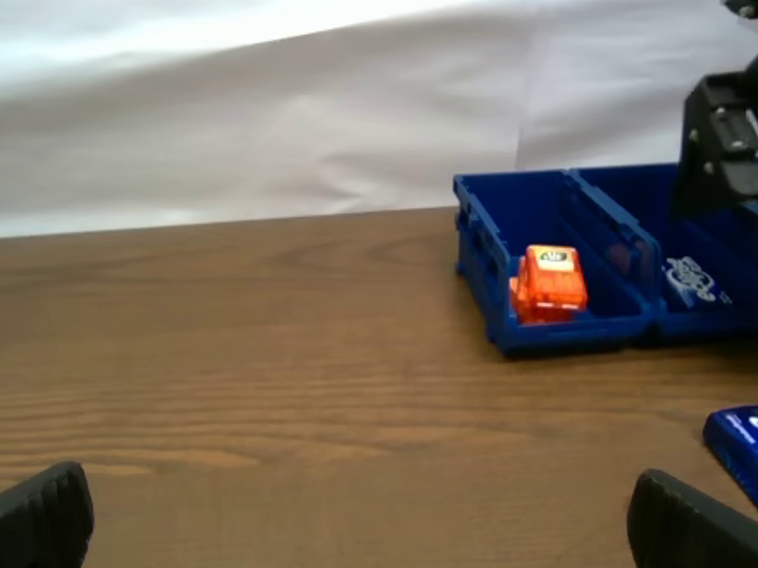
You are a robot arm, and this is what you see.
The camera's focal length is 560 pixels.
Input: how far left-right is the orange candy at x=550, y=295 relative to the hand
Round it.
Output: 12 cm right
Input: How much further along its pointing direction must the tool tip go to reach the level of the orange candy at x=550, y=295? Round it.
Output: Approximately 29 cm
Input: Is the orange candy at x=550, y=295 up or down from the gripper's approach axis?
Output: Down
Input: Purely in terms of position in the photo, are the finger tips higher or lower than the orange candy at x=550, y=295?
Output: Lower
